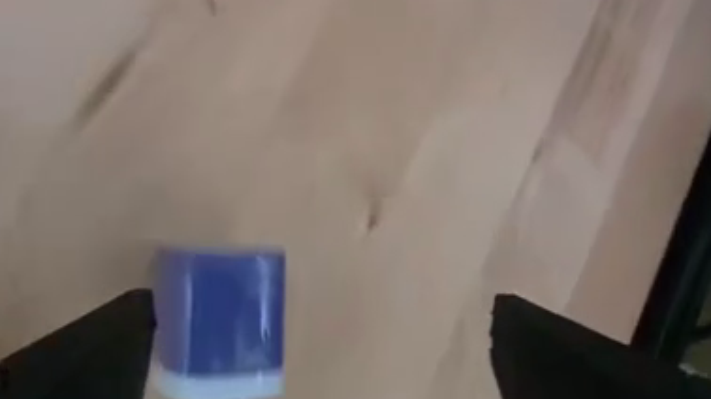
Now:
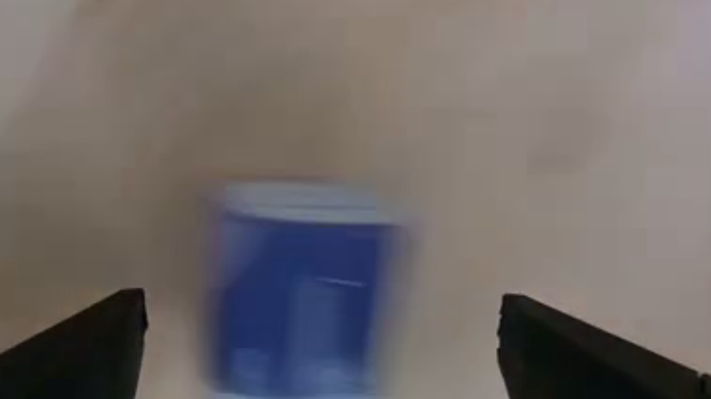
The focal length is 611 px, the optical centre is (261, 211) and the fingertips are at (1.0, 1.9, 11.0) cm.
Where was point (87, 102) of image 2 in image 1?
[66, 195]
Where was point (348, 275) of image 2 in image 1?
[253, 288]
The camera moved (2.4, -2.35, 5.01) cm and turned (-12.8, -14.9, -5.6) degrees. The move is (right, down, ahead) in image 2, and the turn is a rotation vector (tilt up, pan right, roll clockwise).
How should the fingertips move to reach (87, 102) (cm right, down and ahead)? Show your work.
Same point in image 1: (66, 195)
Lens distortion: small
With the camera's turn undone = (66, 195) rotated by (12.8, 14.9, 5.6) degrees = (237, 47)
Parallax in x = 237 - 87 = 150 px
Pixels from centre = 237 - 261 = -24 px
Depth = (focal length · move right - pixels from centre · move ahead) / parallax = (611 · 2.4 - (-24) · 5.01) / 150 = (1466.4 - (-120.24)) / 150 = 1586.64 / 150 = 10.6 cm
Right of the camera = (x - centre x) · depth / focal length = (87 - 261) · 10.6 / 611 = -3.0 cm
Down from the camera = (y - centre y) · depth / focal length = (102 - 211) · 10.6 / 611 = -1.9 cm
From the fingertips = (right, down, depth) - fingertips = (-3.0, -1.9, 10.6) - (1.0, 1.9, 11.0) = (-4.0, -3.8, -0.4) cm
Would the fingertips close on that exact spot? no
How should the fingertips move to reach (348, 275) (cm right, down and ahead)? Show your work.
Same point in image 1: (253, 288)
Lens distortion: small
With the camera's turn undone = (253, 288) rotated by (12.8, 14.9, 5.6) degrees = (414, 157)
Parallax in y = 157 - 275 = -118 px
Pixels from centre = 157 - 211 = -54 px
Depth = (focal length · move down - pixels from centre · move ahead) / parallax = (611 · (-2.35) - (-54) · 5.01) / (-118) = (-1435.85 - (-270.54)) / (-118) = -1165.31 / (-118) = 9.9 cm
Right of the camera = (x - centre x) · depth / focal length = (348 - 261) · 9.9 / 611 = 1.4 cm
Down from the camera = (y - centre y) · depth / focal length = (275 - 211) · 9.9 / 611 = 1.0 cm
From the fingertips = (right, down, depth) - fingertips = (1.4, 1.0, 9.9) - (1.0, 1.9, 11.0) = (0.4, -0.9, -1.1) cm
Would the fingertips close on that exact spot? maybe
